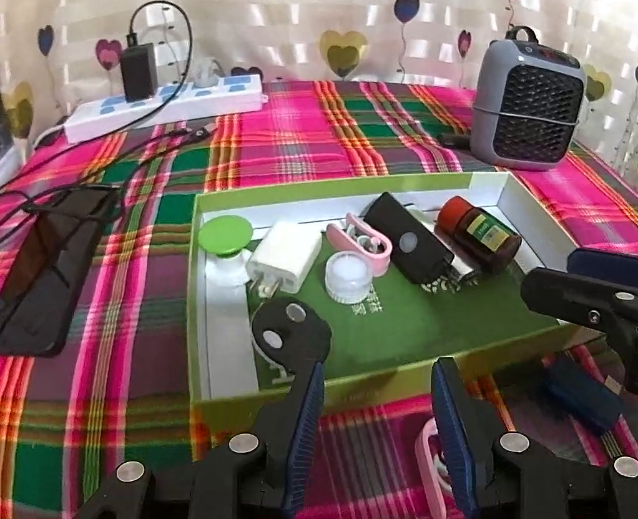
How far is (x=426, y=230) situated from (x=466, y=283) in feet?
0.144

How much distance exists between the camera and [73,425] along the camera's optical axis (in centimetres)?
15.9

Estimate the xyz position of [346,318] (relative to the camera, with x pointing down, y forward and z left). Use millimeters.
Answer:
(33, 213, -15)

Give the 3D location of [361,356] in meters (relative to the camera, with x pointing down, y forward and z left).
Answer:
(0.050, 0.195, -0.021)

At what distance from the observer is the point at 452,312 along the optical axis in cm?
21.7

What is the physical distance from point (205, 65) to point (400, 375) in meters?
0.435

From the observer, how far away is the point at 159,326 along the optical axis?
20.8 cm

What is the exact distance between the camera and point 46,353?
0.601 ft

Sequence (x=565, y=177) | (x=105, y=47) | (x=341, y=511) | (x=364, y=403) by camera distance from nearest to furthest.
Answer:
(x=341, y=511), (x=364, y=403), (x=565, y=177), (x=105, y=47)

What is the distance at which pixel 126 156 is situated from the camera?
355 mm

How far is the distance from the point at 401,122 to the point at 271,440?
1.327 ft

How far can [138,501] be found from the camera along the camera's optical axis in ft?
0.193

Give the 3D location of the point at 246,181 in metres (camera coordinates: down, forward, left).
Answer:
(-0.064, 0.311, 0.061)

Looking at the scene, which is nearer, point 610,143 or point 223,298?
point 223,298

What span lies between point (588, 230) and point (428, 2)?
38.8cm

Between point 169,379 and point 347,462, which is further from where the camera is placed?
point 169,379

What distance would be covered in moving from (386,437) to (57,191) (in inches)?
13.14

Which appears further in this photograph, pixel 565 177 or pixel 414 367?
pixel 565 177

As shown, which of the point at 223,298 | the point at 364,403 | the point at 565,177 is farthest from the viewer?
the point at 565,177

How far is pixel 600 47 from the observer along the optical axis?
47.7cm

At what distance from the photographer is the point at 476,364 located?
168 mm

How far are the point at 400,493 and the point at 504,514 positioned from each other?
0.100 meters

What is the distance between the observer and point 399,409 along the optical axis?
174 mm
